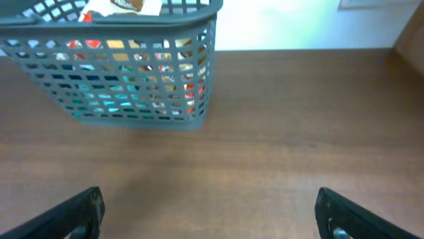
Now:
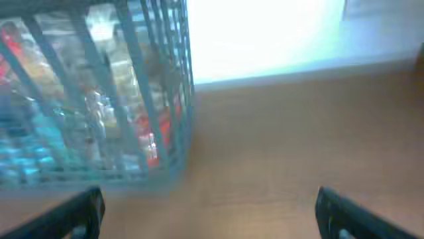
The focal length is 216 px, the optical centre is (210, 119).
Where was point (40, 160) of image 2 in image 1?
[121, 104]
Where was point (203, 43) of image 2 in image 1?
[222, 17]
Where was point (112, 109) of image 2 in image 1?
[174, 79]
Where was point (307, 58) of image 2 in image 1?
[306, 37]
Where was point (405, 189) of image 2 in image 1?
[340, 140]
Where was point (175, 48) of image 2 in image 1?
[211, 40]
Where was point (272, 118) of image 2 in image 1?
[269, 86]
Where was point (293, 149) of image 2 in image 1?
[279, 110]
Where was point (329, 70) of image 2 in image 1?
[322, 49]
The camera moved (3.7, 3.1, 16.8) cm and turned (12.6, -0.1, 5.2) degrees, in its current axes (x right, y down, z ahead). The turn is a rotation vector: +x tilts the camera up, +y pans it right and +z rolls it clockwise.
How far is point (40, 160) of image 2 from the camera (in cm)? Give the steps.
Match in image 1: (121, 104)
Lens distortion: small
Corrected for the turn = (121, 104) rotated by (-12.6, 0.1, -5.2) degrees = (121, 160)
Shift in x = 121 - 40 = 81 px
Pixels from centre = 121 - 210 = -89 px
Depth = (focal length × move right - pixels from centre × move ahead) / shift = (216 × 3.7 - (-89) × 16.8) / 81 = (799.2 - (-1495.2)) / 81 = 2294.4 / 81 = 28.3 cm
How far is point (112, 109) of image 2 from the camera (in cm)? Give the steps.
Match in image 1: (174, 79)
Lens distortion: small
Corrected for the turn = (174, 79) rotated by (-12.6, 0.1, -5.2) degrees = (174, 130)
Shift in x = 174 - 112 = 62 px
Pixels from centre = 174 - 210 = -36 px
Depth = (focal length × move right - pixels from centre × move ahead) / shift = (216 × 3.7 - (-36) × 16.8) / 62 = (799.2 - (-604.8)) / 62 = 1404 / 62 = 22.6 cm
